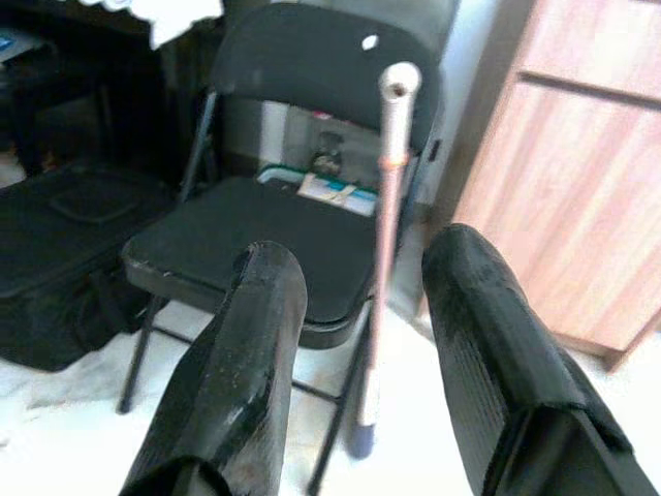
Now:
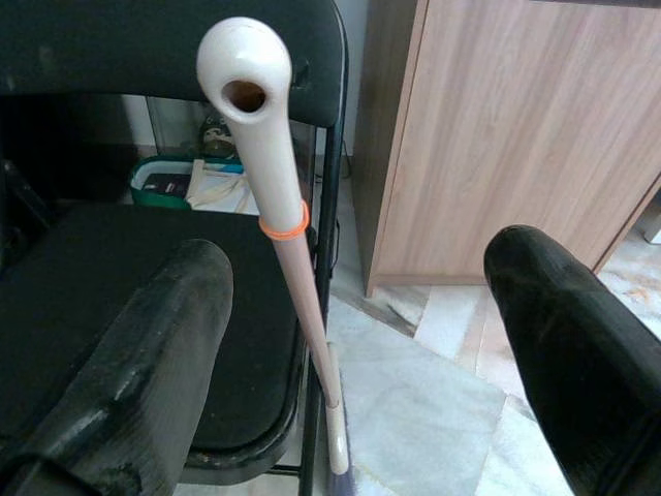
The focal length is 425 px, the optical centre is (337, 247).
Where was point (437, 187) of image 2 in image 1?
[497, 230]
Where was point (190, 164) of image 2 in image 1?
[303, 176]
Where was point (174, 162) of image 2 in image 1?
[291, 172]
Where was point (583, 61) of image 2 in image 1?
[634, 149]
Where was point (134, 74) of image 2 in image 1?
[302, 94]
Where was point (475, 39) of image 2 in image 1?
[545, 117]
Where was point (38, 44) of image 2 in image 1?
[252, 67]
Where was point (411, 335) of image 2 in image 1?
hidden
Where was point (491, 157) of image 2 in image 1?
[547, 213]
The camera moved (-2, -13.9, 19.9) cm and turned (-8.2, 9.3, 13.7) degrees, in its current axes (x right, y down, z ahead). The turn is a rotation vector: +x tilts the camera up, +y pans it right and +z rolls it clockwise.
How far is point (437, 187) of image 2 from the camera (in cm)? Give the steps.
In image 1: (497, 230)
Lens distortion: small
Corrected for the turn = (497, 230) rotated by (8.2, -9.3, -13.7) degrees = (410, 142)
Parallax in y = 142 - 187 = -45 px
Pixels from centre = 142 - 247 = -105 px
Depth = (focal length · move down - pixels from centre · move ahead) / parallax = (425 · (-13.9) - (-105) · 19.9) / (-45) = (-5907.5 - (-2089.5)) / (-45) = -3818 / (-45) = 84.8 cm
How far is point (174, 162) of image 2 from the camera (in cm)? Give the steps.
In image 1: (291, 172)
Lens distortion: small
Corrected for the turn = (291, 172) rotated by (8.2, -9.3, -13.7) degrees = (191, 127)
Parallax in y = 127 - 162 = -35 px
Pixels from centre = 127 - 247 = -120 px
Depth = (focal length · move down - pixels from centre · move ahead) / parallax = (425 · (-13.9) - (-120) · 19.9) / (-35) = (-5907.5 - (-2388)) / (-35) = -3519.5 / (-35) = 100.6 cm
